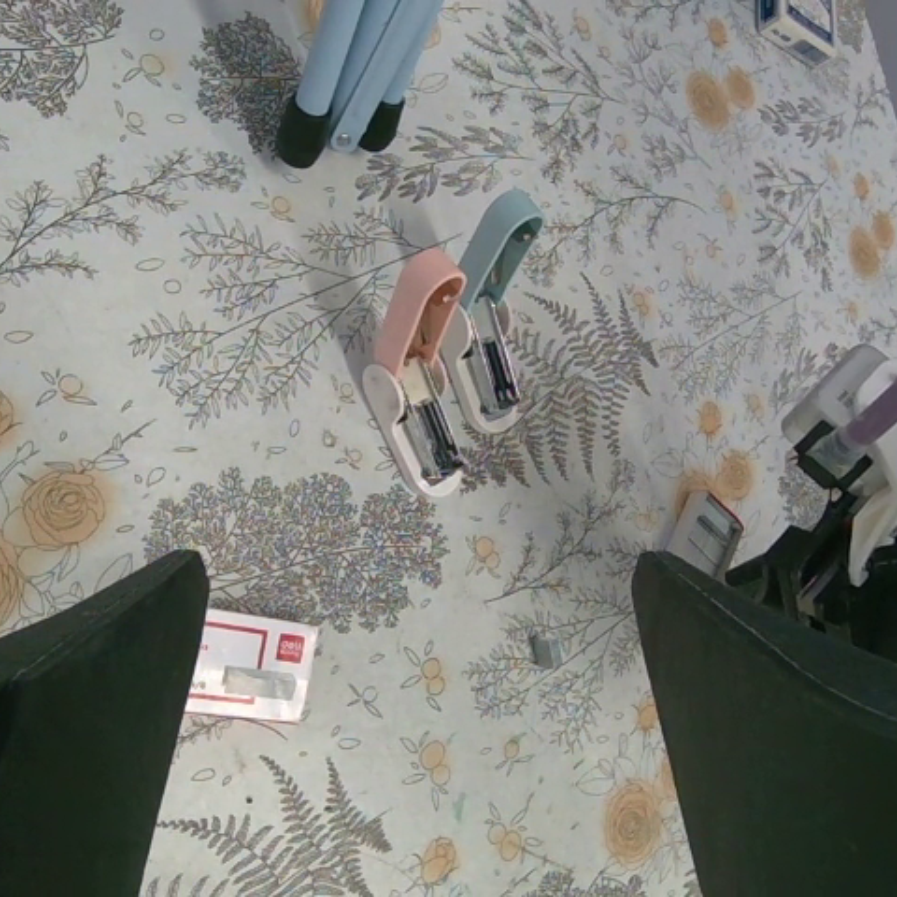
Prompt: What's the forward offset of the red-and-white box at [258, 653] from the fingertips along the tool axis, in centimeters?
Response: Around 5.3 cm forward.

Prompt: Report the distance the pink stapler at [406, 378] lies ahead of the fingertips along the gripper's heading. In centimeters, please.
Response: I'd say 16.1 cm.

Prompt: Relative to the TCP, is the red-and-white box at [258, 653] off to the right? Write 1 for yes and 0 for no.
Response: 0

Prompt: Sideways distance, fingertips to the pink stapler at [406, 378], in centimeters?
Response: From here, 1.0 cm to the left.

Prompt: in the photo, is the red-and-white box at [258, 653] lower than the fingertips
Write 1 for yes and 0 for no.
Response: 1.

